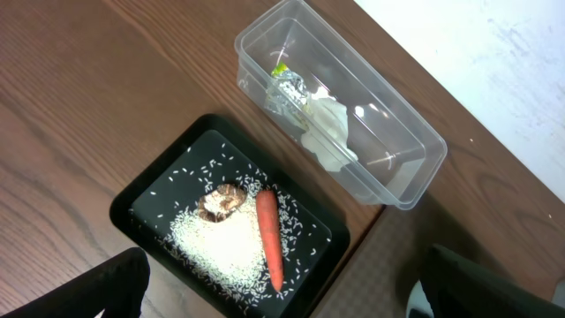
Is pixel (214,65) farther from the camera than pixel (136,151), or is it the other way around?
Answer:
Pixel (214,65)
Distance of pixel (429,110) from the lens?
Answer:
21.7 inches
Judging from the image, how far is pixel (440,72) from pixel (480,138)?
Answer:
6.1 inches
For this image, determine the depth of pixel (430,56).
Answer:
21.5 inches
